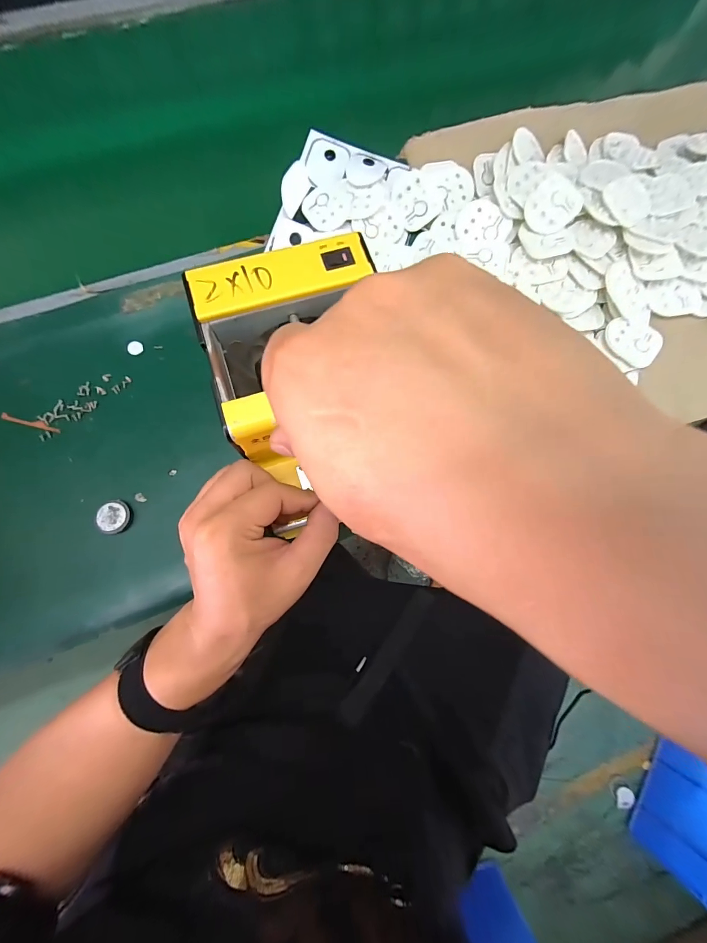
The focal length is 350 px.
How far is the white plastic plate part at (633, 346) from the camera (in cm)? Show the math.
Edge pixels: (608, 322), (655, 358)
Actual size ≈ 6.3 cm
Apparent size = √((655 - 608)² + (358 - 322)²) = 59 px
Distance = focal length · actual size / apparent size = 350 · 6.3 / 59 = 37.4 cm
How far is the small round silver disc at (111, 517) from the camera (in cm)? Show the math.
Edge pixels: (94, 517), (132, 517)
Actual size ≈ 3.6 cm
Apparent size = 132 - 94 = 38 px
Distance = focal length · actual size / apparent size = 350 · 3.6 / 38 = 33.2 cm
